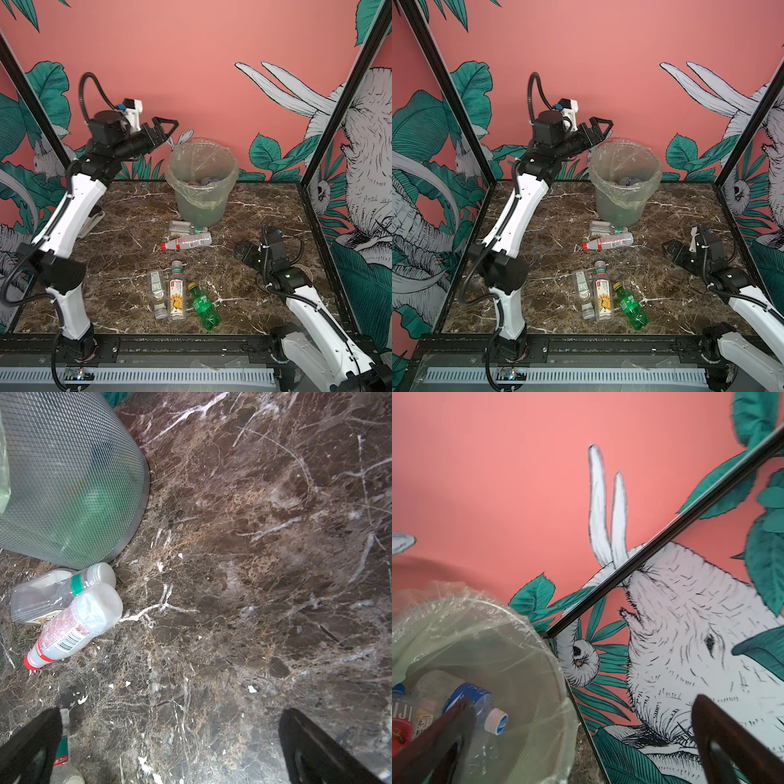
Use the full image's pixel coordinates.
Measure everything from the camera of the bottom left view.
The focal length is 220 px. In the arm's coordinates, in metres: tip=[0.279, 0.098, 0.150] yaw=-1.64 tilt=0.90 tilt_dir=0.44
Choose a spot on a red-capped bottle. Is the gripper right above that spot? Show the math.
Red-capped bottle: at (75, 626)
Where the gripper would land: (243, 689)
Offset right in the image ≈ -0.174 m
Offset up in the image ≈ 0.063 m
Image right, in the arm's axes = (cos(yaw), sin(yaw)) = (cos(-1.64), sin(-1.64)) = (-0.069, -0.998)
Image up, in the arm's axes = (-sin(yaw), cos(yaw)) = (0.998, -0.069)
Move = offset right × image right + offset up × image up = -0.174 × (-0.069, -0.998) + 0.063 × (0.998, -0.069) = (0.075, 0.169) m
Target = tip + move = (0.279, 0.098) + (0.075, 0.169) = (0.354, 0.267) m
Length of the move = √(0.075² + 0.169²) = 0.185 m
Lined up (within 0.02 m)? 0.185 ≥ 0.02, so no
